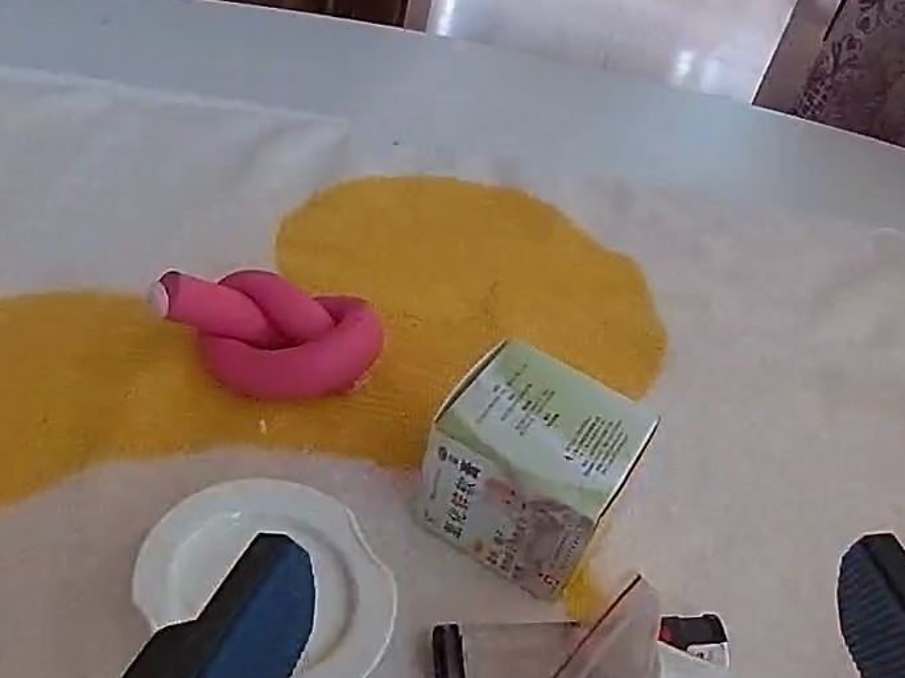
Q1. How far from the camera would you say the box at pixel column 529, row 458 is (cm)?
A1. 20.4 cm.

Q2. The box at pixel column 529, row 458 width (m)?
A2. 0.049 m, roughly.

